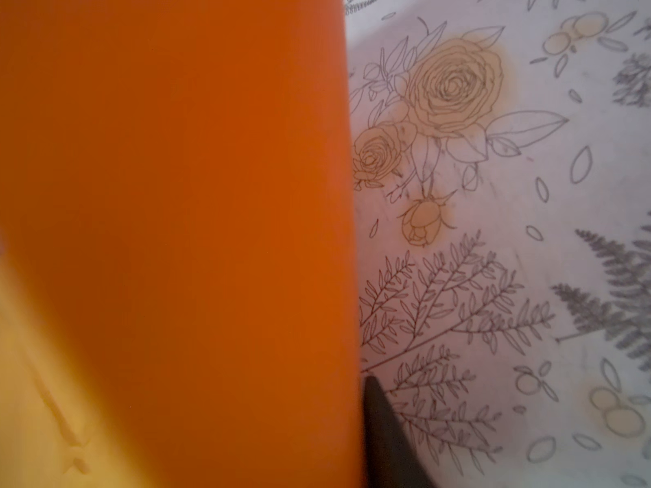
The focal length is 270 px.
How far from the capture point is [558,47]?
99mm

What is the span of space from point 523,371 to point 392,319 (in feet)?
0.157

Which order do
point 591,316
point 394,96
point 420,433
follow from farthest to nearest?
point 394,96 > point 420,433 > point 591,316

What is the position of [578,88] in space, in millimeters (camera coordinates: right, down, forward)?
(92, -53, 94)

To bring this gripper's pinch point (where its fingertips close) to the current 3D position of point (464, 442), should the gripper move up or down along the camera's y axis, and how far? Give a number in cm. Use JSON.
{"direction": "down", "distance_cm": 1.9}

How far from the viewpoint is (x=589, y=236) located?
0.290 ft

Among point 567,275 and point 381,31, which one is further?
point 381,31

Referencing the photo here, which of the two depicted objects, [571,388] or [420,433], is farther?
[420,433]

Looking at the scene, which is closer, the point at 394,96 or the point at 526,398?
the point at 526,398

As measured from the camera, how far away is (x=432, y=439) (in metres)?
0.104

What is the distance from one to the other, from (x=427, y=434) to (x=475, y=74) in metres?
0.138

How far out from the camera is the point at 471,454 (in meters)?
0.097

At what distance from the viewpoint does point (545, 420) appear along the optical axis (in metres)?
0.088

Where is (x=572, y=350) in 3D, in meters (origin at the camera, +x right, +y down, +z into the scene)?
(0.081, 0.033, 0.087)

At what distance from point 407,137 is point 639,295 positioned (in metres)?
0.095

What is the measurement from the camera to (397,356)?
4.50 inches

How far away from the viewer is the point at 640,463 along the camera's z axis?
77 millimetres

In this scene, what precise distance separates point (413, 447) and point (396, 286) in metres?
0.058

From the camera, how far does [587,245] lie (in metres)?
0.088

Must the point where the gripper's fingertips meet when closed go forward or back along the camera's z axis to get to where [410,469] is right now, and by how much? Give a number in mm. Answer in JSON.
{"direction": "back", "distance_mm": 37}

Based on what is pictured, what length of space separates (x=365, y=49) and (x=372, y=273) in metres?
0.109

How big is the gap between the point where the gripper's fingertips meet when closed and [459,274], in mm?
64

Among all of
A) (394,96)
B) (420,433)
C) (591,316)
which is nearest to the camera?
(591,316)

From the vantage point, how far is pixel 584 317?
87mm

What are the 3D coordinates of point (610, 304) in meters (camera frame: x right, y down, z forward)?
(0.091, 0.018, 0.084)

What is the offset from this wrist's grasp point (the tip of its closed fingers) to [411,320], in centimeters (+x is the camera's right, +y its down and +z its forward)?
(3.4, -1.9, 1.8)
